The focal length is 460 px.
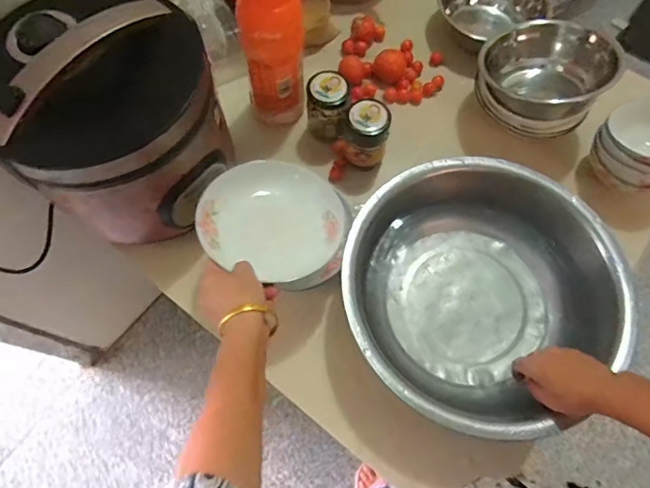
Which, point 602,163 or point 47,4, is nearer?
point 47,4

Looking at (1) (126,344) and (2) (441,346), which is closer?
(2) (441,346)

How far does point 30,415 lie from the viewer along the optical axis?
43.38 inches

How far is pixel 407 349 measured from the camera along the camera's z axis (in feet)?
1.98

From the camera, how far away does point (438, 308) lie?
2.041ft

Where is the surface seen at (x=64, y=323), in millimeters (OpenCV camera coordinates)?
(-589, 180, 1037)

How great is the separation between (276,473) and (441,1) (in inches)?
40.31

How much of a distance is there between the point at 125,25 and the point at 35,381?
973mm

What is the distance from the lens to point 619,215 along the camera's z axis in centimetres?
72.3

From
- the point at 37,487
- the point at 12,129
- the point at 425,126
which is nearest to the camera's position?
the point at 12,129

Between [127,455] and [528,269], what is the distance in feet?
3.19

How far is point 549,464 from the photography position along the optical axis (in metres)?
1.05

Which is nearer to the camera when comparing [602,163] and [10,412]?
[602,163]

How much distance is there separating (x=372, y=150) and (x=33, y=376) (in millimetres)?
1014

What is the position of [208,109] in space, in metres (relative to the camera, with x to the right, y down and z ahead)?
(-0.136, -0.157, 0.535)

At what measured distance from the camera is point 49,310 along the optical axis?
3.301ft

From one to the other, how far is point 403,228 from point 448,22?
37.4 centimetres

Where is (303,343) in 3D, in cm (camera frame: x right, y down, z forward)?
(-2.9, 13.0, 59.9)

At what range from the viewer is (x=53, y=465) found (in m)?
1.06

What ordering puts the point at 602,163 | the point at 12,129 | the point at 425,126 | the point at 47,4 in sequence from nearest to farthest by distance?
the point at 12,129 → the point at 47,4 → the point at 602,163 → the point at 425,126

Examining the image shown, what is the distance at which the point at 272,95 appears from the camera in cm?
66.8

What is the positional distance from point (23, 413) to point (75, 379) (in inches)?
5.31

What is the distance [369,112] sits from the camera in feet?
2.09
